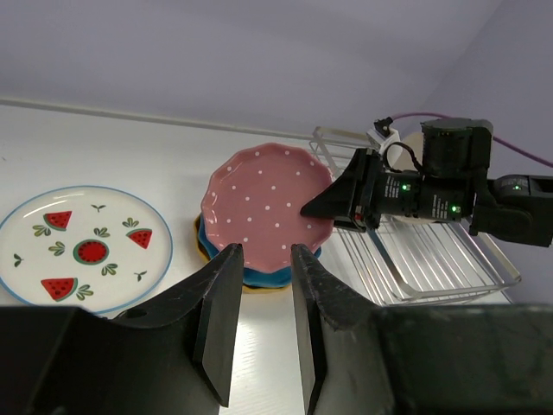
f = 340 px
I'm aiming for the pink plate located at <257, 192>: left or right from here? That's left.
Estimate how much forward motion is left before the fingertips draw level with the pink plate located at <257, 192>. Approximately 26.3 centimetres.
